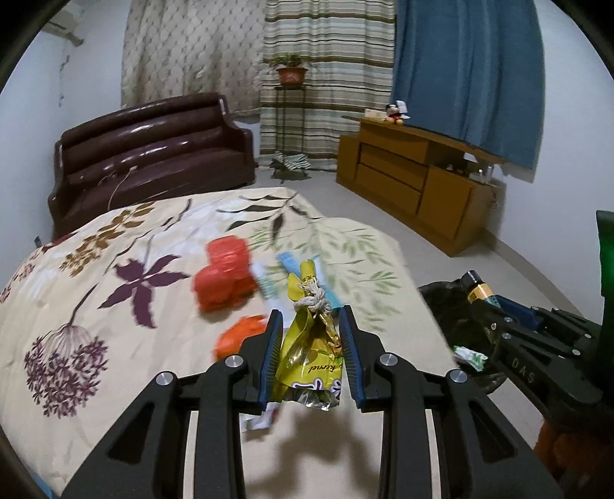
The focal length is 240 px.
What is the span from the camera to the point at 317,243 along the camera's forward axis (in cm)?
31.6

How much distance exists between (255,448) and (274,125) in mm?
2614

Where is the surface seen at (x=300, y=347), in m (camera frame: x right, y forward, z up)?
(-0.005, 0.110, -0.044)

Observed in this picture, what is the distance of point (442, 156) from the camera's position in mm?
1244

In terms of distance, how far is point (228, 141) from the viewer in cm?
200.3

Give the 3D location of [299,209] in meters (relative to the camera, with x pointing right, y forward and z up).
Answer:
(-0.021, 0.433, 0.091)

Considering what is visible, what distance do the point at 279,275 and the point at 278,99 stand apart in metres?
2.379

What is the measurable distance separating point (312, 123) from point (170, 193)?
1.551 m

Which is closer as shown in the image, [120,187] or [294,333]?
[294,333]

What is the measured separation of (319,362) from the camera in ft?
0.344

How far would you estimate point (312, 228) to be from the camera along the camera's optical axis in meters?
0.347

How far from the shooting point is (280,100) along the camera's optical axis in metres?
1.978

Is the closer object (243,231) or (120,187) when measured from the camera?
(243,231)

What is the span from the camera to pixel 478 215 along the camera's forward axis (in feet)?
4.073

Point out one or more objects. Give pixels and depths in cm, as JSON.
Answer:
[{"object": "yellow wrapper", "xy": [311, 342], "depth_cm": 11.2}]

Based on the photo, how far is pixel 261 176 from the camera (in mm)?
2340

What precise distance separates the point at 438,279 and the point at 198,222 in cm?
120.7

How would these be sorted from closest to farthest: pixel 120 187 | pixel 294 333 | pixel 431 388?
1. pixel 431 388
2. pixel 294 333
3. pixel 120 187
